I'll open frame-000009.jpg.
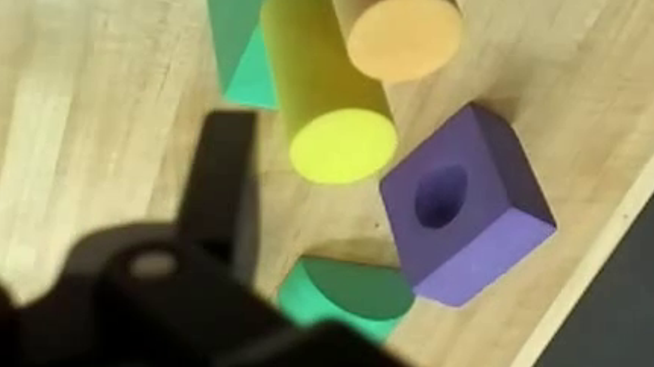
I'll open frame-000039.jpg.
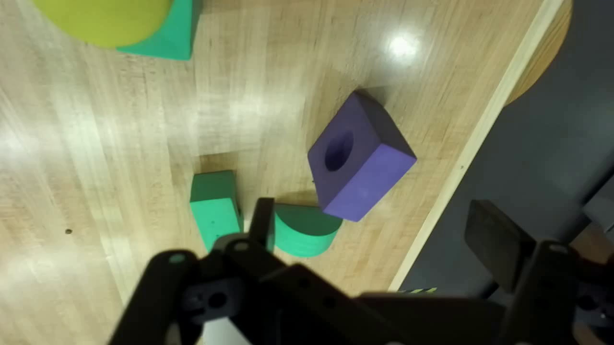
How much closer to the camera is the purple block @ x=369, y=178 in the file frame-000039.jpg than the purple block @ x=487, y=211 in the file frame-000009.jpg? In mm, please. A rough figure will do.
295 millimetres
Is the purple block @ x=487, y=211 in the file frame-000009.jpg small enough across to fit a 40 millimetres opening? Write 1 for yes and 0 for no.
0
